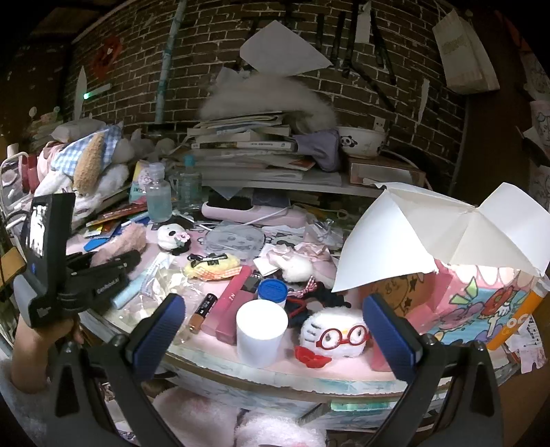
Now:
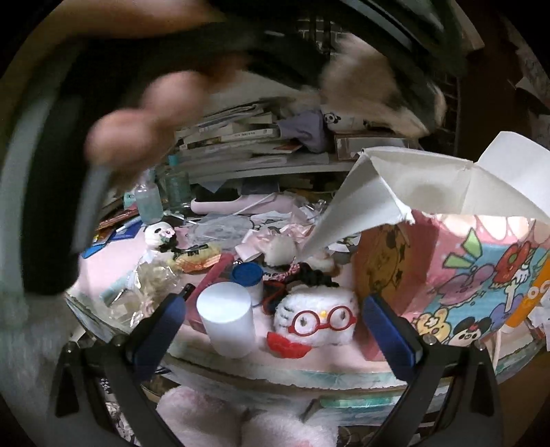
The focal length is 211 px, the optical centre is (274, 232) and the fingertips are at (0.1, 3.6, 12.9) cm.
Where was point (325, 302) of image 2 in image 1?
[347, 321]
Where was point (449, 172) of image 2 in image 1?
[452, 214]
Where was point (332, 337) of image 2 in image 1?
[348, 351]
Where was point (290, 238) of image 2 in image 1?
[307, 257]
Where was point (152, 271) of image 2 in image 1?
[171, 277]
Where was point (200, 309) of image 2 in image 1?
[241, 325]
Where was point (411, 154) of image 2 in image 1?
[424, 195]
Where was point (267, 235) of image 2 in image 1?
[286, 252]
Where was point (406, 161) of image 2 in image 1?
[417, 201]
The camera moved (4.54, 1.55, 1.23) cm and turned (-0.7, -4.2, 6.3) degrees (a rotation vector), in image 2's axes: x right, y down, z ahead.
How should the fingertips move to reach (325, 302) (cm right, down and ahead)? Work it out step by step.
In image 1: (347, 321)
Lens distortion: too large to triangulate
Depth by eye ≈ 14.9 cm
Right of the camera ≈ 3.8 cm
Down from the camera ≈ 5.2 cm
From the fingertips = (right, down, depth) - fingertips = (3.8, 5.2, 14.9) - (0.1, 3.6, 12.9) = (3.7, 1.6, 2.0) cm
Between the fingers? no
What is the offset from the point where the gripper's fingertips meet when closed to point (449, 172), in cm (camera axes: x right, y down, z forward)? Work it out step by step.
In image 1: (452, 214)
Lens distortion: too large to triangulate
Depth by eye ≈ 17.1 cm
Right of the camera ≈ 19.8 cm
Down from the camera ≈ -6.8 cm
From the fingertips = (right, down, depth) - fingertips = (19.8, -6.8, 17.1) - (0.1, 3.6, 12.9) = (19.7, -10.4, 4.2) cm
Between the fingers? no
